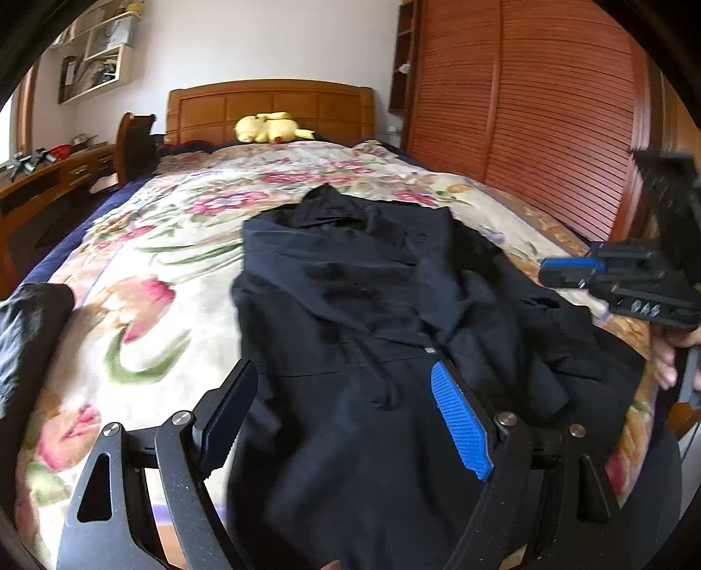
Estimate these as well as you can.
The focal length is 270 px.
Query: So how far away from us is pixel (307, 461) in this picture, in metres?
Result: Roughly 0.142 metres from the viewpoint.
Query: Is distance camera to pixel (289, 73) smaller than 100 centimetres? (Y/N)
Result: N
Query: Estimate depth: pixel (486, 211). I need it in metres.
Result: The depth is 0.656 metres.
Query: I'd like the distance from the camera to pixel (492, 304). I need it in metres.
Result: Approximately 0.160 metres.
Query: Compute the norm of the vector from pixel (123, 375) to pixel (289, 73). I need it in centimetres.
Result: 198.9 centimetres
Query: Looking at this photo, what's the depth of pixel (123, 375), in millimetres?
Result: Looks like 183 millimetres.
